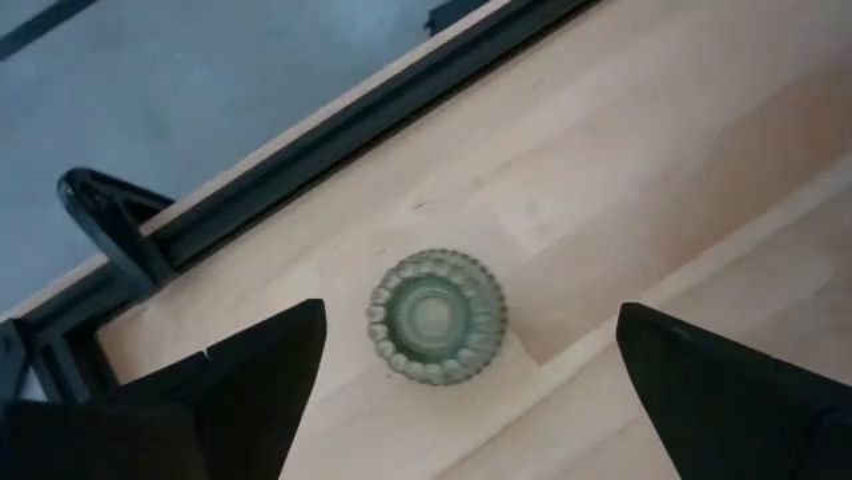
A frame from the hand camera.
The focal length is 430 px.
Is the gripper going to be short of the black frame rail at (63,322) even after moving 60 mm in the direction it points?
Yep.
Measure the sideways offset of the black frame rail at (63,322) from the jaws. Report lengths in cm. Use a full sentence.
Lining my fingers up with the black frame rail at (63,322) takes a sideways move of 19.6 cm to the left.
